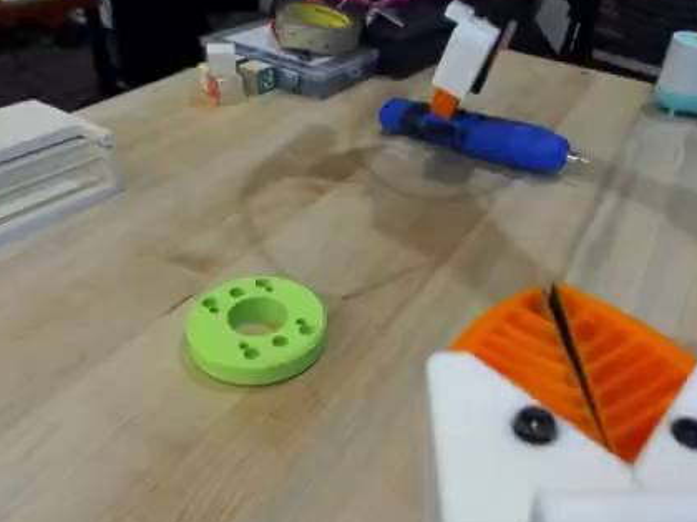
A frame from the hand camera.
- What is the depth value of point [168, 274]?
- Depth: 45.8cm.
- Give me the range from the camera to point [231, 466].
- Its depth is about 32.5cm.
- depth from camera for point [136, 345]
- It's 39.8cm away.
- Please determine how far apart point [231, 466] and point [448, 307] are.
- It comes to 19.1cm.
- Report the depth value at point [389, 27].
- The depth is 79.1cm.
